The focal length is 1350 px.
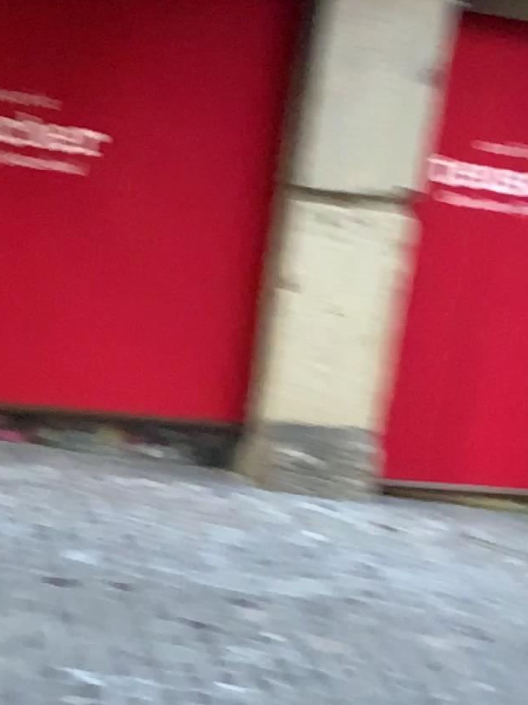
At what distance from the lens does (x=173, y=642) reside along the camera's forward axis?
380 centimetres

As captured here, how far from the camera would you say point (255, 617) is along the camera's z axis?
4.15 meters

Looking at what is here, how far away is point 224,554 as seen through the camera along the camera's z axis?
4771 mm

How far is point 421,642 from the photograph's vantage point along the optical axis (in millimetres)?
4217
